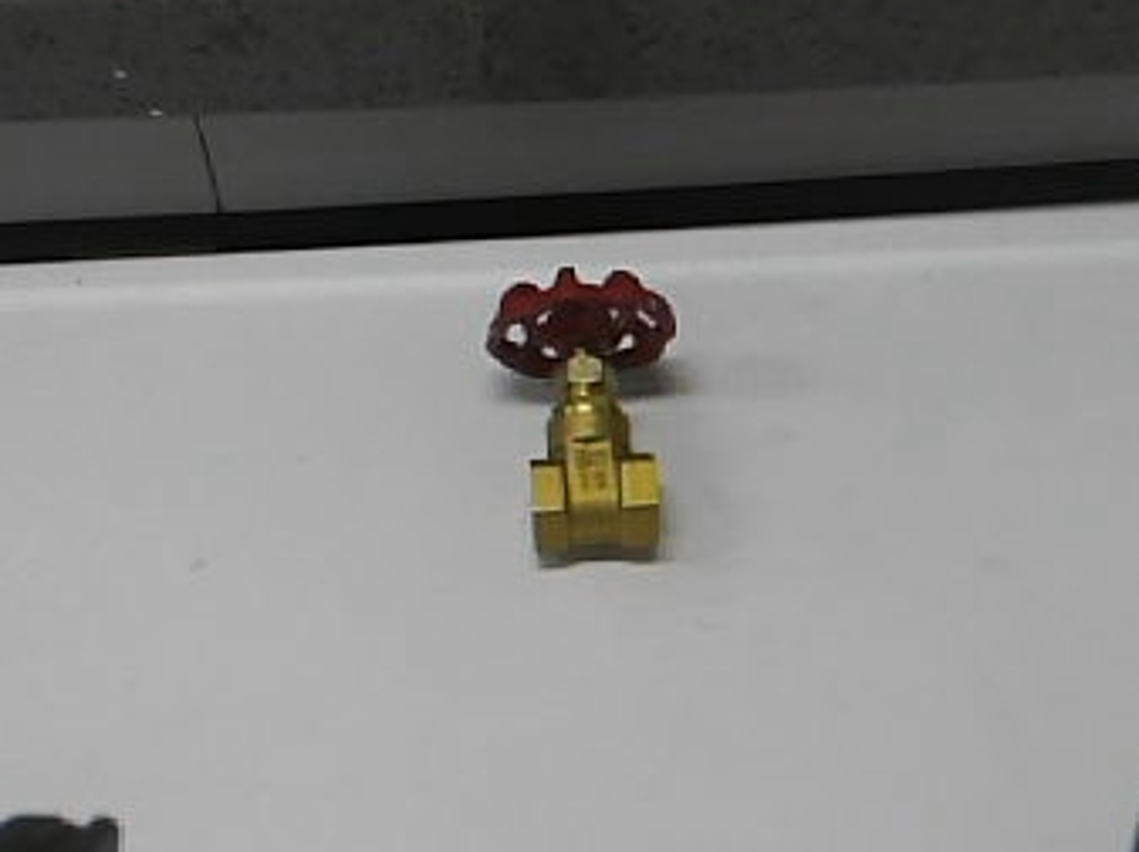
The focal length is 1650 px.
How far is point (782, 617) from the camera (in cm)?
43.1
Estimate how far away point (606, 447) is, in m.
0.43
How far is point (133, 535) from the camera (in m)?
0.45
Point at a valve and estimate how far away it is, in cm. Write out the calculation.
Location: (586, 424)
Edges: (581, 282), (581, 552)
Size in the image = 552 - 282 = 270 px
True size ~ 7.1 cm
Depth = focal length * true size / size in the image = 1650 * 7.1 / 270 = 43.4 cm
